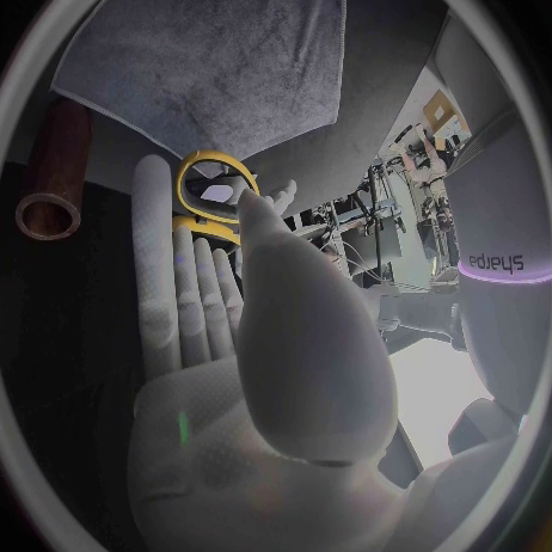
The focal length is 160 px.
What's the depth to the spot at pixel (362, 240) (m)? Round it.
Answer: 1.30
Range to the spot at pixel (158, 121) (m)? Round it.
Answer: 0.14
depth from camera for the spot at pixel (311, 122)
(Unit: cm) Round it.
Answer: 24
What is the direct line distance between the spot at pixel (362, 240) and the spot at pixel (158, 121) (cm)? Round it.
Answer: 149
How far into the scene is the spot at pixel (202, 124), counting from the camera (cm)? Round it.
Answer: 18
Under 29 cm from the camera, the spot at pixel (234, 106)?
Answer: Yes
